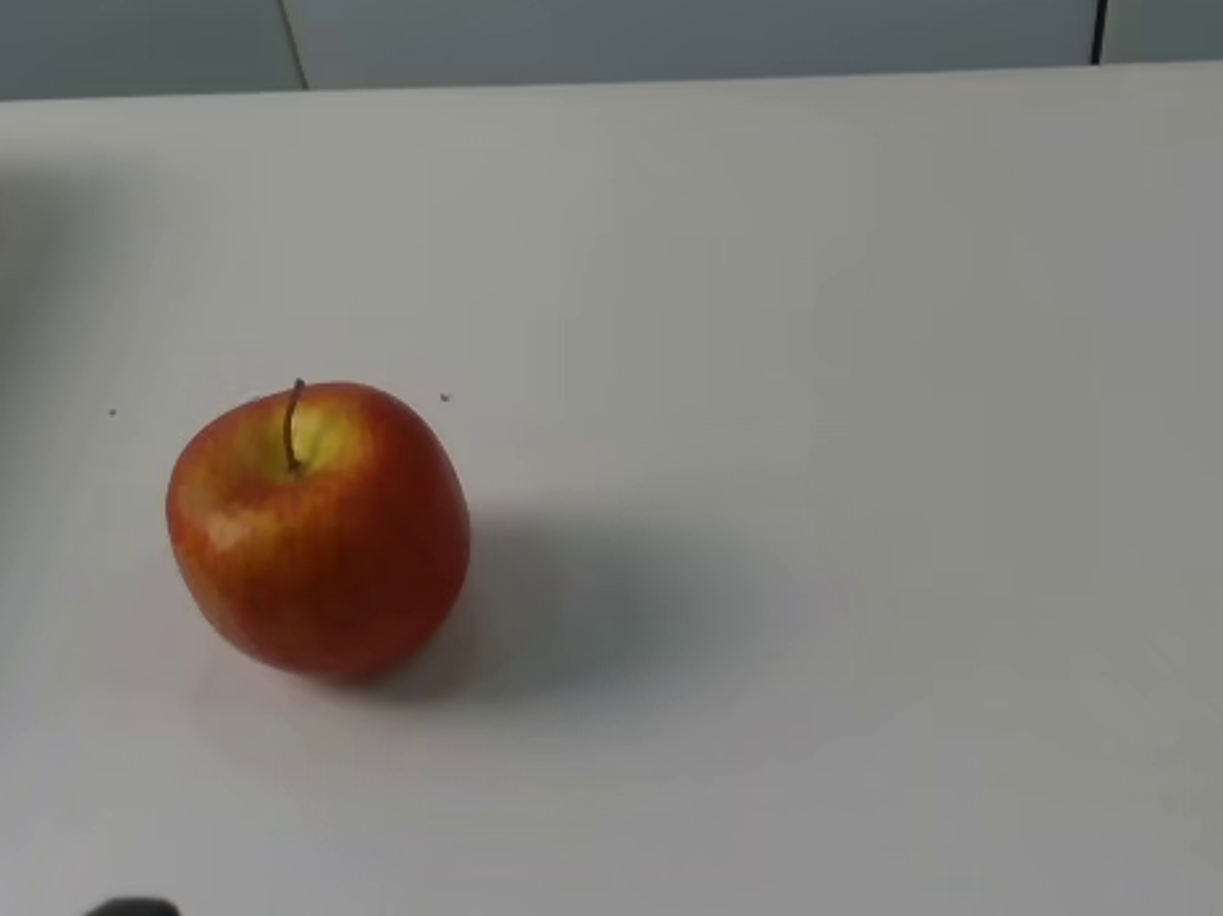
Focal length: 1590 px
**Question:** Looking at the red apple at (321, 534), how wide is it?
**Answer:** Approx. 7.7 centimetres

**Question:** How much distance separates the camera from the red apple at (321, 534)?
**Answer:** Approx. 41.8 centimetres

